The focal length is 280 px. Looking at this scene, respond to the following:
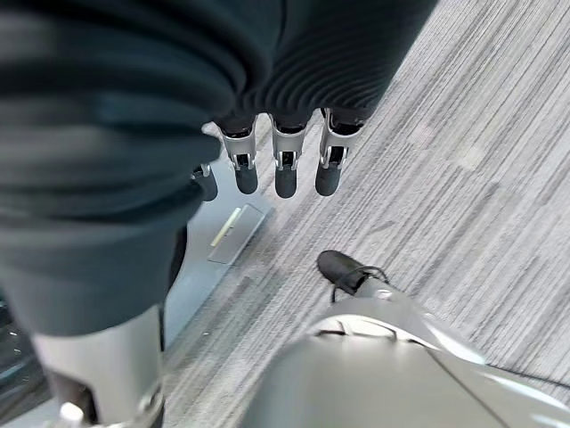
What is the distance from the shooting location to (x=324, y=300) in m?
0.560

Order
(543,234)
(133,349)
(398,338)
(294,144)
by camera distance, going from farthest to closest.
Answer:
(543,234), (398,338), (294,144), (133,349)

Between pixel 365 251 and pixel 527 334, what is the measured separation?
0.301 m

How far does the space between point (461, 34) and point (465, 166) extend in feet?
0.920

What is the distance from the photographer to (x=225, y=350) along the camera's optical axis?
0.594 metres

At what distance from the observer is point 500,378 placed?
0.167 m

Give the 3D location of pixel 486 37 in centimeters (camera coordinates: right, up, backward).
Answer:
(43.6, 38.2, -55.9)

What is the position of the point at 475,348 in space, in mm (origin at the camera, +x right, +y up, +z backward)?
(364, -213, -499)

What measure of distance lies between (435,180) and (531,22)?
373mm

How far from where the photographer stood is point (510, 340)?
0.488m

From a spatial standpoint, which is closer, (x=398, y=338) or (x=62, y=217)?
(x=62, y=217)

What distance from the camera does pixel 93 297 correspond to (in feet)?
0.230

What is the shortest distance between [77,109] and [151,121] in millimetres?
13

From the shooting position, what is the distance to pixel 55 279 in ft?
0.213

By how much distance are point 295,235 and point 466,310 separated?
0.341 m

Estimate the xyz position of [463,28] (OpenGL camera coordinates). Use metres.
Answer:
(0.397, 0.410, -0.572)

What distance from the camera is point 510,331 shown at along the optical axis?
1.609 ft

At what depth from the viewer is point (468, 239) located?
52.4 centimetres

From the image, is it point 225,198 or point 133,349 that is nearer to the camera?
point 133,349

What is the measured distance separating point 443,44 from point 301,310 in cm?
62.1

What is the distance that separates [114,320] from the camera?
0.075 m

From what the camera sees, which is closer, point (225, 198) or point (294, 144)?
point (294, 144)

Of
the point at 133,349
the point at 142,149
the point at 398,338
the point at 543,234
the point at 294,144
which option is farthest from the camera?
the point at 543,234
